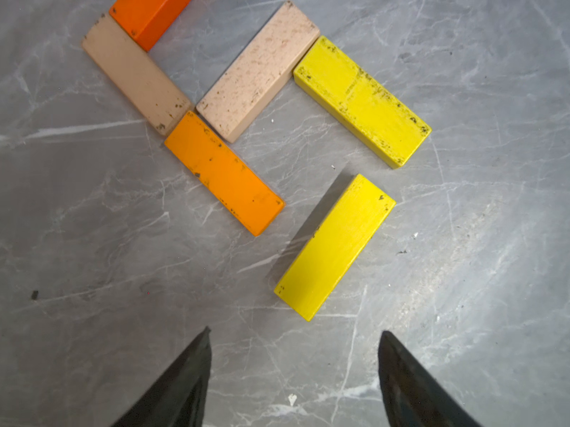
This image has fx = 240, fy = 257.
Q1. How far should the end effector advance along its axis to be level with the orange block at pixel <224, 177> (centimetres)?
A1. 8.7 cm

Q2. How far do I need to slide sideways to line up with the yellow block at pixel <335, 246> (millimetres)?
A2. 24 mm to the right

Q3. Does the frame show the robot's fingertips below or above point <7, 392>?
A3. Above

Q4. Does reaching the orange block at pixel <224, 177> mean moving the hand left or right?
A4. Left

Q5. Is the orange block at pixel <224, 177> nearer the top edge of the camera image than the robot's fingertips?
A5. Yes

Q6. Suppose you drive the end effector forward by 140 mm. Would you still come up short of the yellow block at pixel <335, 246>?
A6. No

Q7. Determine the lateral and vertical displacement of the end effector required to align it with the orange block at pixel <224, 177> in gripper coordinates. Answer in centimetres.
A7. 4.7 cm to the left, 3.5 cm up

